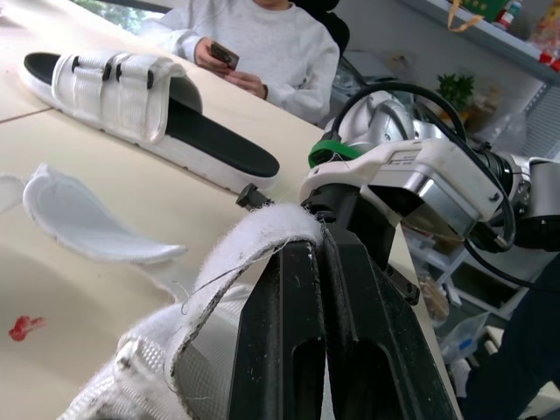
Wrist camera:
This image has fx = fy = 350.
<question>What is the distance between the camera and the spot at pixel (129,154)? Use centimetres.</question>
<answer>31.2 centimetres</answer>
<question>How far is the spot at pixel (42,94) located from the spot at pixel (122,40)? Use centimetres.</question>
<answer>30.5 centimetres</answer>
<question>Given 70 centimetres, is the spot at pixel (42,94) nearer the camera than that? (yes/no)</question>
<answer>yes</answer>
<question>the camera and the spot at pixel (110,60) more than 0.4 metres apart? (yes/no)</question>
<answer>no</answer>
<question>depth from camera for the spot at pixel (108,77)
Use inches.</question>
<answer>12.0 inches</answer>
